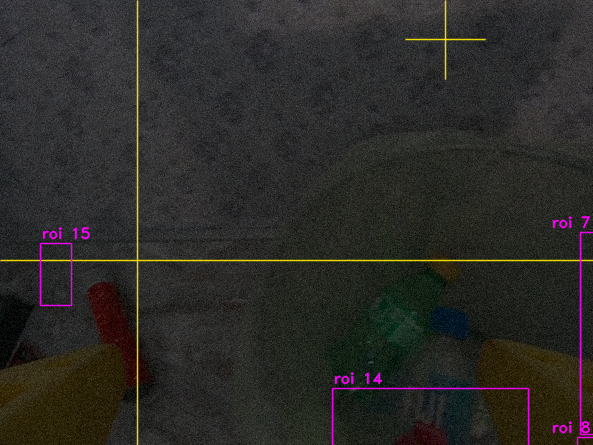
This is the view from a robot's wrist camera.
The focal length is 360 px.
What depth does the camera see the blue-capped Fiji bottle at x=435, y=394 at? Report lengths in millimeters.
284 millimeters

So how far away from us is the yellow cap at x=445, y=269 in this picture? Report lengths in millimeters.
347 millimeters

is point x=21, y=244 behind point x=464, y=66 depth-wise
Yes

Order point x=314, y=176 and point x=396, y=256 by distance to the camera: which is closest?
Point x=396, y=256

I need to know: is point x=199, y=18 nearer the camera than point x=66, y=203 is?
Yes

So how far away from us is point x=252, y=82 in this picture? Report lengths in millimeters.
420 millimeters

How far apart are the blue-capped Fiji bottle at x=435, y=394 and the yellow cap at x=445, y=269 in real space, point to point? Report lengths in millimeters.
115 millimeters

